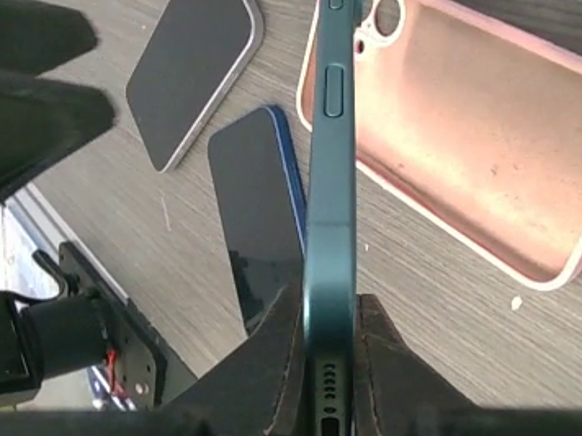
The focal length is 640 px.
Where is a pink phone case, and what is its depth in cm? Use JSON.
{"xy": [502, 134], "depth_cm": 23.0}
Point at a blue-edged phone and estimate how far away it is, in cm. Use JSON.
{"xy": [329, 286], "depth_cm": 9.9}
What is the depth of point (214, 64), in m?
0.352
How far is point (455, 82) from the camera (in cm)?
24.2
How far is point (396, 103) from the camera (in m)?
0.266
